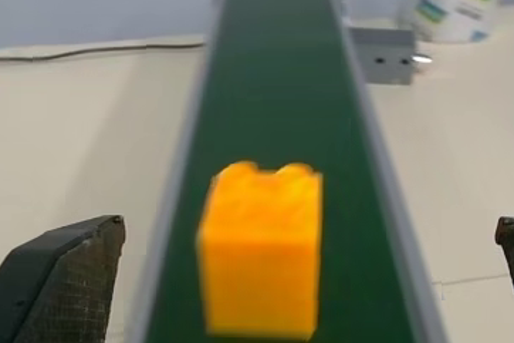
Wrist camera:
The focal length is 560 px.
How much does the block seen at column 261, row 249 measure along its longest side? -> 1.9 inches
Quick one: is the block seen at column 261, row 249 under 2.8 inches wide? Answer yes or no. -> Yes
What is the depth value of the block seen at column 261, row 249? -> 5.8 inches
